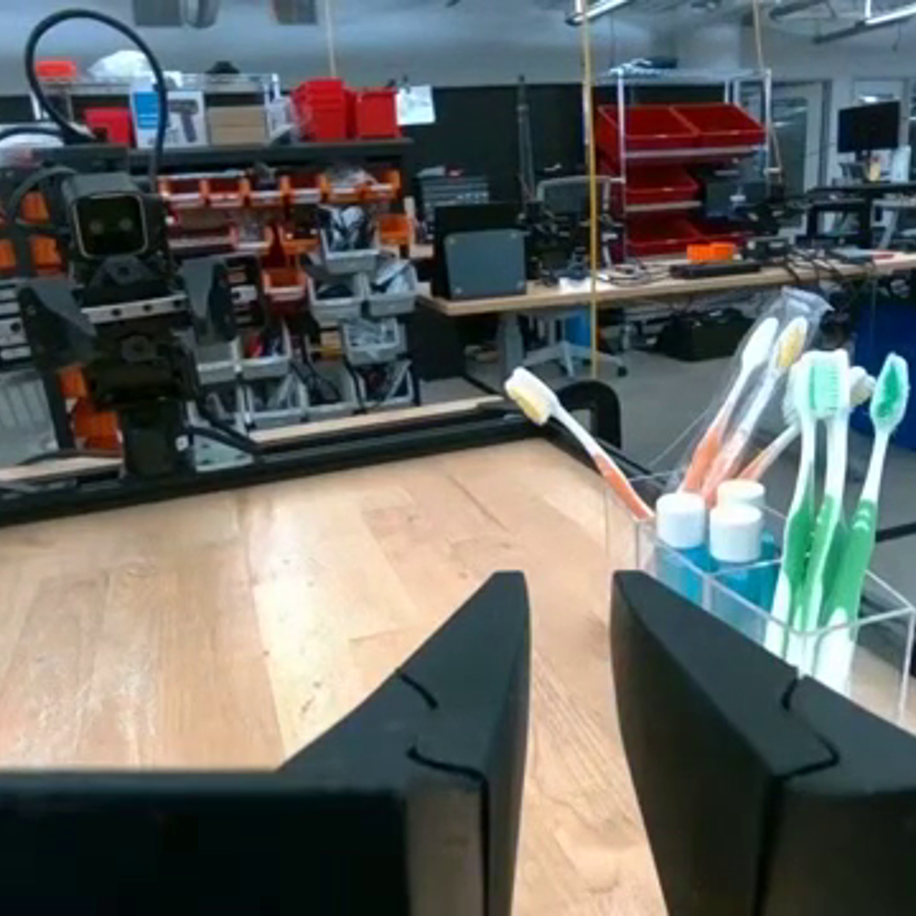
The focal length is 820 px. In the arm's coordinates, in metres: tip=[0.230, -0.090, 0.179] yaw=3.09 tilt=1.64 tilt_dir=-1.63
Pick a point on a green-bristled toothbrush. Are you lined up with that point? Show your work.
Green-bristled toothbrush: pixel (886, 408)
Spot straight below the gripper: below the picture
Gap right in the picture ≈ 0.167 m
Gap up in the picture ≈ 0.260 m
Picture right, in the arm's axes = (cos(yaw), sin(yaw)) = (cos(3.09), sin(3.09)) = (-0.999, 0.052)
Picture up, in the arm's axes = (-sin(yaw), cos(yaw)) = (-0.052, -0.999)
Move = gap right × picture right + gap up × picture up = 0.167 × (-0.999, 0.052) + 0.260 × (-0.052, -0.999) = (-0.180, -0.251) m
Target = tip + move = (0.230, -0.090) + (-0.180, -0.251) = (0.050, -0.341) m
Distance to move = √((-0.180)² + (-0.251)²) = 0.309 m
Lined up (within 0.02 m)? 0.309 ≥ 0.02, so no
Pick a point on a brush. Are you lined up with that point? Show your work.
Brush: pixel (530, 395)
Spot straight below the gripper: below the picture
Gap right in the picture ≈ 0.010 m
Gap up in the picture ≈ 0.351 m
Picture right, in the arm's axes = (cos(yaw), sin(yaw)) = (cos(3.09), sin(3.09)) = (-0.999, 0.052)
Picture up, in the arm's axes = (-sin(yaw), cos(yaw)) = (-0.052, -0.999)
Move = gap right × picture right + gap up × picture up = 0.010 × (-0.999, 0.052) + 0.351 × (-0.052, -0.999) = (-0.028, -0.350) m
Target = tip + move = (0.230, -0.090) + (-0.028, -0.350) = (0.202, -0.440) m
Distance to move = √((-0.028)² + (-0.350)²) = 0.351 m
Lined up (within 0.02 m)? 0.351 ≥ 0.02, so no
